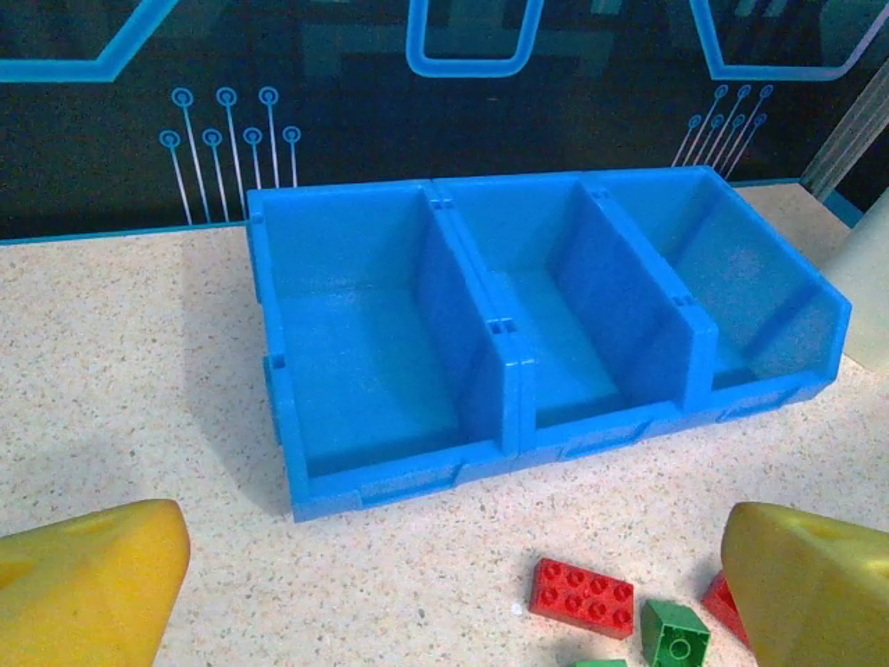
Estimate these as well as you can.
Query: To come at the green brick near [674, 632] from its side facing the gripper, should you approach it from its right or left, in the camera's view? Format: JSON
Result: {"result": "left"}
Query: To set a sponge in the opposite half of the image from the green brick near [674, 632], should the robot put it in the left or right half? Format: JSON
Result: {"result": "left"}
